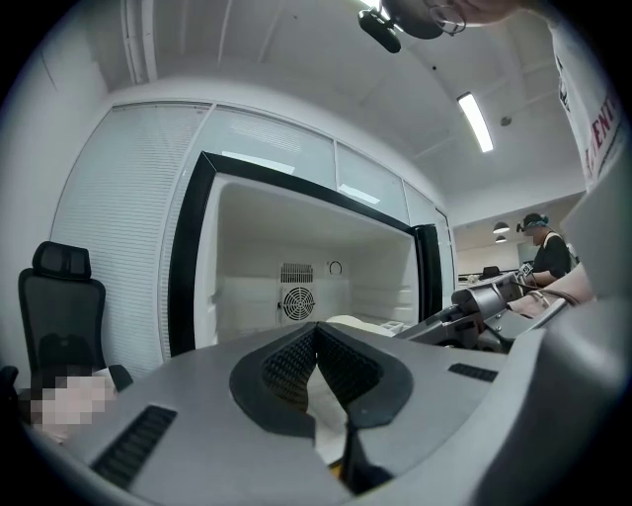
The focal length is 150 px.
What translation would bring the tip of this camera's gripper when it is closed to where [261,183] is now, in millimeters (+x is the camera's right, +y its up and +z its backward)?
(-60, 118, -20)

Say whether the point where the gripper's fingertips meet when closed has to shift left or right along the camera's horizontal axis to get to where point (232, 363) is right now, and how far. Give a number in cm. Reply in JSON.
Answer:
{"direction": "left", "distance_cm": 4.6}

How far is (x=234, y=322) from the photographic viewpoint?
10.28 inches

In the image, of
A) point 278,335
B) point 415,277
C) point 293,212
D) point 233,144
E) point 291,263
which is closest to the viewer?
point 278,335

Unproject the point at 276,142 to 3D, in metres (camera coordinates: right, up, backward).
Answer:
(-0.281, 0.778, -0.912)

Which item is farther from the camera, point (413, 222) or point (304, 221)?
point (413, 222)

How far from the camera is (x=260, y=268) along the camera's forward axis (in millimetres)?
310

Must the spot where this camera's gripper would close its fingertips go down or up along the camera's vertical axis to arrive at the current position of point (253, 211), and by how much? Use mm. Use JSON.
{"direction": "up", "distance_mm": 100}

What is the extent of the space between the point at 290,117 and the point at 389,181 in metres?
1.217

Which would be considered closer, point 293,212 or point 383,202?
point 293,212

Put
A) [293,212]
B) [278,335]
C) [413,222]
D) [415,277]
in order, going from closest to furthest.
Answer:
[278,335], [293,212], [415,277], [413,222]

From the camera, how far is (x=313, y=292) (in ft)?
1.203

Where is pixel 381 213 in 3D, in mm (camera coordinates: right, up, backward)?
(109, 62, -232)

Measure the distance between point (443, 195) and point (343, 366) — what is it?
13.587 ft

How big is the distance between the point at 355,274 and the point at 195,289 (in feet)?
1.265

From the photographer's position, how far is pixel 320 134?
44.48 inches

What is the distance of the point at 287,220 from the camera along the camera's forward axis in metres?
0.198

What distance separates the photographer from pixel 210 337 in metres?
0.107

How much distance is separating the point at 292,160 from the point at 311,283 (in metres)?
0.935

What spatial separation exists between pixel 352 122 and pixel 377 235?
6.294 ft

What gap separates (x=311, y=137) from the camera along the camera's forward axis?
1076 mm

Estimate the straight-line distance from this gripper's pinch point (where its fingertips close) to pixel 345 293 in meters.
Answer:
0.328

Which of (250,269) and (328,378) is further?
(250,269)

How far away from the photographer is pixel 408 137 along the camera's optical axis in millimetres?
2016

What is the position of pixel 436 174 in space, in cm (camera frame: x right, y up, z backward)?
(261.7, 166.7, -249.2)

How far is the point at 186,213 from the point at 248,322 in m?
0.257

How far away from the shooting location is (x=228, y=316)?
257mm
